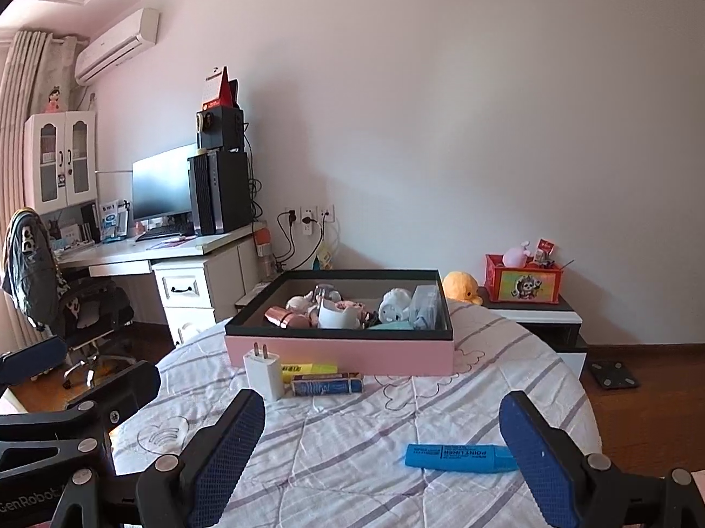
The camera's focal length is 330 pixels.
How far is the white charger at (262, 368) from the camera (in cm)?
36.0
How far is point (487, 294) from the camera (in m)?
1.46
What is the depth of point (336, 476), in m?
0.25
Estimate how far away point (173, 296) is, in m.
1.21
